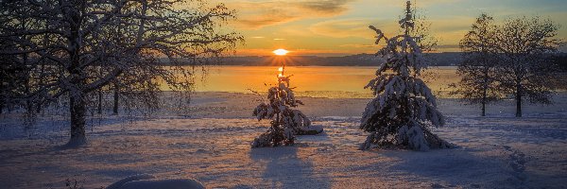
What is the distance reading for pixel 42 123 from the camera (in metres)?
23.6

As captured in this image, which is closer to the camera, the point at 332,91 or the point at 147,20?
the point at 147,20

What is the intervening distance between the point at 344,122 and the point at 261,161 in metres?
14.5

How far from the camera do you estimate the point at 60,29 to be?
1503 cm

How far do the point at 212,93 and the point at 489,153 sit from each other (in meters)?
50.9

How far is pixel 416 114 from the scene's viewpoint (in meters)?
15.0

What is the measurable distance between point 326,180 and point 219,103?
36.2m

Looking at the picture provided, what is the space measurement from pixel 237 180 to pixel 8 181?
205 inches

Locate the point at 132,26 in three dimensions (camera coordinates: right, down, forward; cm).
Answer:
(-506, -227, 1538)

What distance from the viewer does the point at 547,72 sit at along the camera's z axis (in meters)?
33.7

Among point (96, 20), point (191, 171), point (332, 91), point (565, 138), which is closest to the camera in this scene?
point (191, 171)

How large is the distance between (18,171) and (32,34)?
5077 mm

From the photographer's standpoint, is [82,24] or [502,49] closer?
[82,24]

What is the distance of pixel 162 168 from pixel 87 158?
3.00m

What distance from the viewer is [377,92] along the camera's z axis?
15266 mm

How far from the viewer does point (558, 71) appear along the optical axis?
34.5 metres

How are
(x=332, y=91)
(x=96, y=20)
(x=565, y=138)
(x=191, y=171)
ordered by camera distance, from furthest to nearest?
1. (x=332, y=91)
2. (x=565, y=138)
3. (x=96, y=20)
4. (x=191, y=171)

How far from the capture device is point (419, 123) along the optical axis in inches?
600

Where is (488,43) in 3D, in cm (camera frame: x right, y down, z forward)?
(1555, -384, 3481)

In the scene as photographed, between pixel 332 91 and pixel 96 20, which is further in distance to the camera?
pixel 332 91

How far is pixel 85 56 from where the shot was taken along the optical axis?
14523mm

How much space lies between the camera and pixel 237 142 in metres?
17.6

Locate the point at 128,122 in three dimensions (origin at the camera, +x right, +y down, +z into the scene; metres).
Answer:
(-8.58, 1.55, 25.44)
